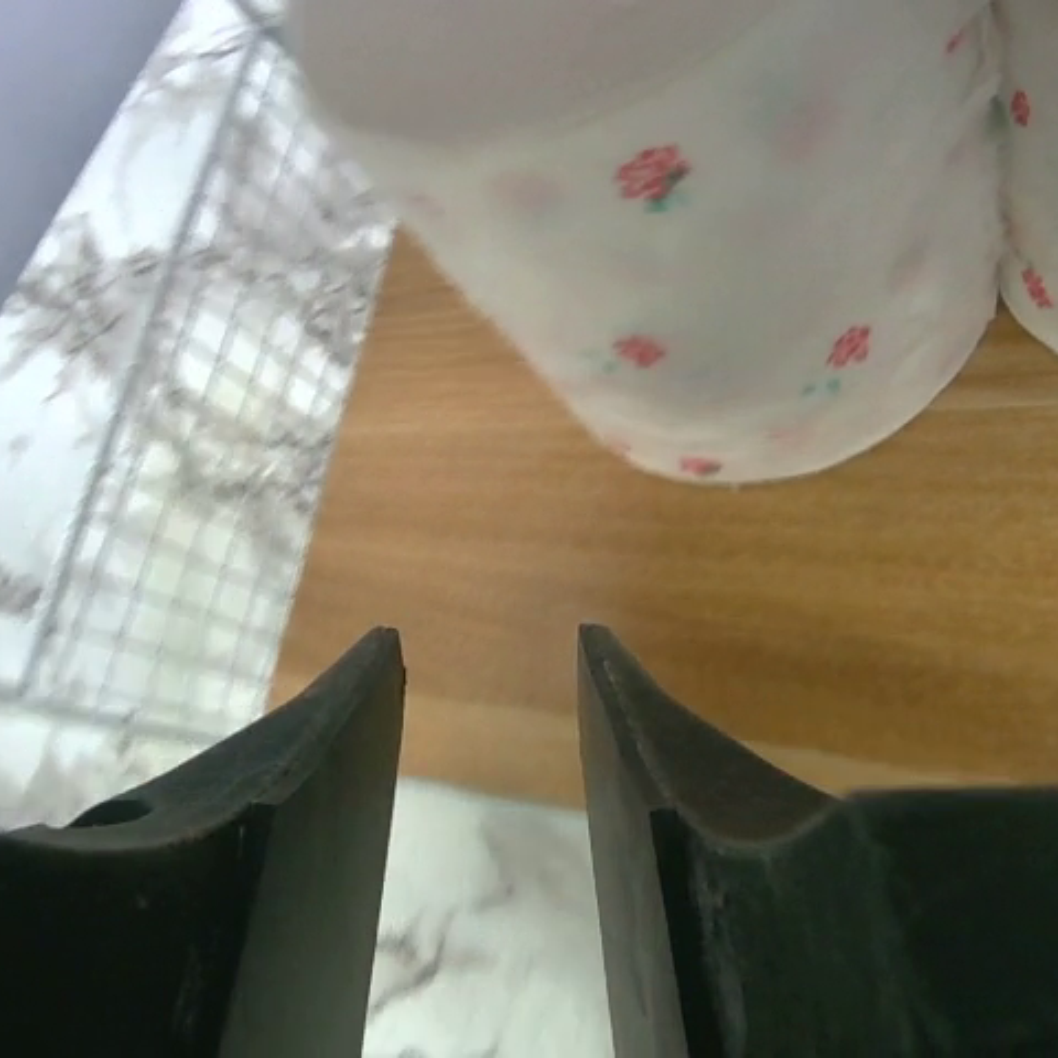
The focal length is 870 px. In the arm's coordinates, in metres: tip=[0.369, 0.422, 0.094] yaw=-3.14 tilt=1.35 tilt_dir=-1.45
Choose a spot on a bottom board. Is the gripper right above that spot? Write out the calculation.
Bottom board: at (803, 596)
Where the gripper would land: (624, 722)
Offset right in the image: about 0.045 m
Offset up in the image: about 0.022 m
Image right, in the arm's axes = (cos(yaw), sin(yaw)) = (cos(-3.14), sin(-3.14)) = (-1.000, -0.002)
Image up, in the arm's axes = (-sin(yaw), cos(yaw)) = (0.002, -1.000)
Move = offset right * image right + offset up * image up = 0.045 * (-1.000, -0.002) + 0.022 * (0.002, -1.000) = (-0.045, -0.022) m
New position = tip + move = (0.369, 0.422) + (-0.045, -0.022) = (0.324, 0.400) m
Length of the move = sqrt((-0.045)^2 + (-0.022)^2) = 0.050 m
Lined up (within 0.02 m)? 0.050 >= 0.02, so no
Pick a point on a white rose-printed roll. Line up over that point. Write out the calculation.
White rose-printed roll: at (693, 243)
Where the gripper would land: (624, 722)
Offset right in the image: about 0.051 m
Offset up in the image: about 0.045 m
Image right, in the arm's axes = (cos(yaw), sin(yaw)) = (cos(-3.14), sin(-3.14)) = (-1.000, -0.002)
Image up, in the arm's axes = (-sin(yaw), cos(yaw)) = (0.002, -1.000)
Move = offset right * image right + offset up * image up = 0.051 * (-1.000, -0.002) + 0.045 * (0.002, -1.000) = (-0.051, -0.045) m
New position = tip + move = (0.369, 0.422) + (-0.051, -0.045) = (0.318, 0.377) m
Length of the move = sqrt((-0.051)^2 + (-0.045)^2) = 0.068 m
Lined up already (within 0.02 m)? 0.068 >= 0.02, so no
